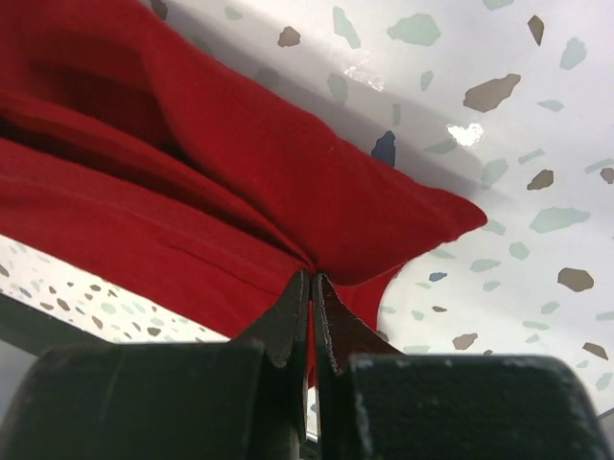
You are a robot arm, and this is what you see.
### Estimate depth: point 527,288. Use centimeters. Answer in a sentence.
Along the camera's viewing axis, point 527,288 is 21.4 cm out.

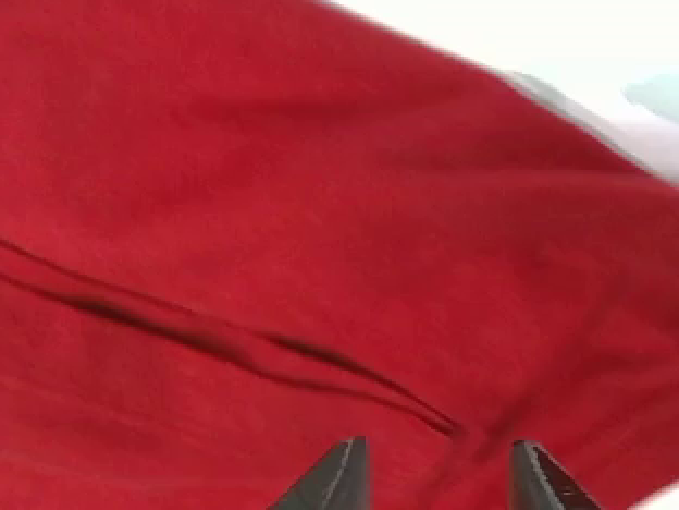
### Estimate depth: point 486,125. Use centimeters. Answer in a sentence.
Along the camera's viewing axis, point 486,125 is 17.8 cm out.

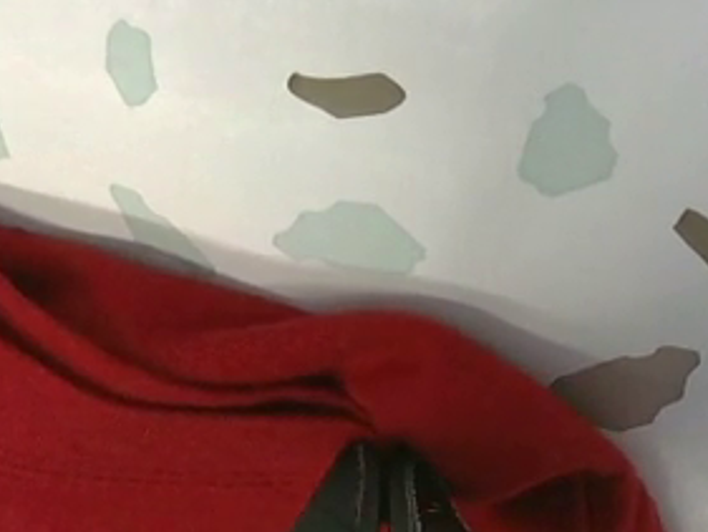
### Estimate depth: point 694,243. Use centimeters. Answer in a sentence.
Along the camera's viewing axis, point 694,243 is 11.4 cm out.

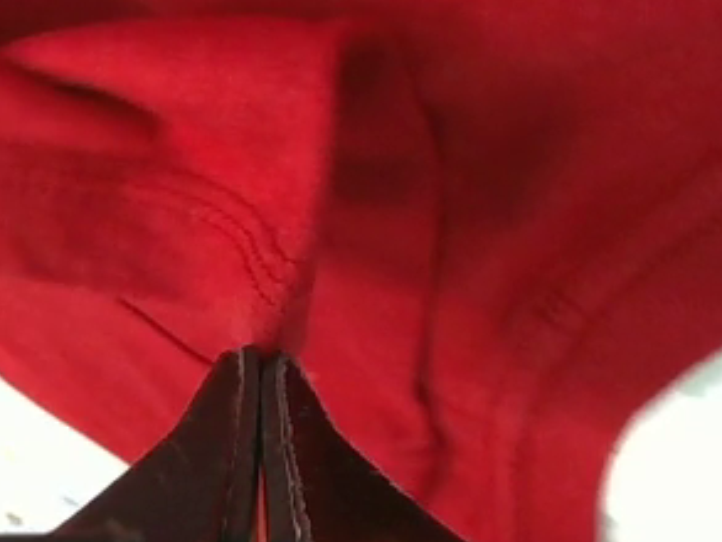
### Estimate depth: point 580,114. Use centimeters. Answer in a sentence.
Along the camera's viewing axis, point 580,114 is 14.7 cm out.

